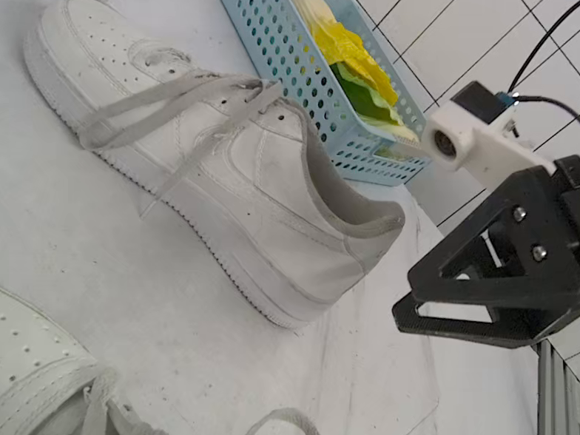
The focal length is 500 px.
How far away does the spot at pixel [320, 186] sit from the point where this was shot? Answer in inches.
13.5 inches.
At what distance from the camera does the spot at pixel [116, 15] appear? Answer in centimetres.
35.4 centimetres.
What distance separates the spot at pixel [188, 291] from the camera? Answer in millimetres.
338 millimetres.
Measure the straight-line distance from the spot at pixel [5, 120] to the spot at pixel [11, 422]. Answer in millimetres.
203 millimetres.
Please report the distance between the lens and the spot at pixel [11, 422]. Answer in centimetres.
17.7 centimetres.
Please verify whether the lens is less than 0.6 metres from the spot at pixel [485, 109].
Yes.
